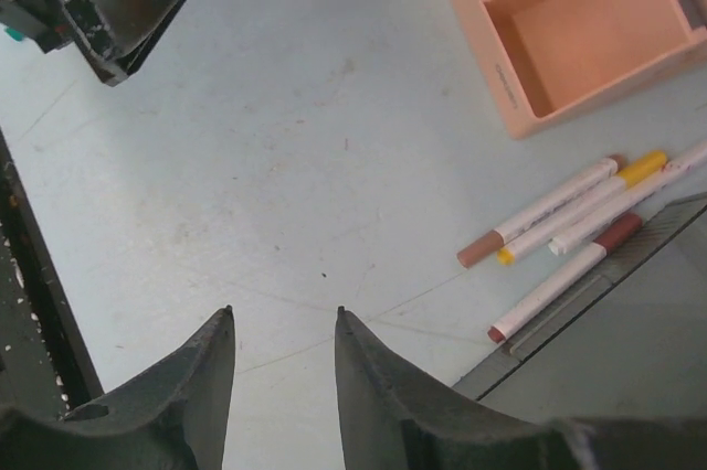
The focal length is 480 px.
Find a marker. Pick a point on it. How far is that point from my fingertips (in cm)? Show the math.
Where the fingertips would meet: at (283, 319), depth ≈ 14.9 cm
Marker: at (605, 168), depth ≈ 31.1 cm
Forward = object depth - fingertip depth = 31.1 - 14.9 = 16.2 cm
Right of the fingertips ≈ 21.1 cm
Down from the fingertips ≈ -8.1 cm
Total distance = √(forward² + right² + down²) = √(16.2² + 21.1² + (-8.1)²) = 27.8 cm
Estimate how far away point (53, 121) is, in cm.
37.3
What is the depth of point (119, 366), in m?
0.363
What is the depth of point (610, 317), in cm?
31.7
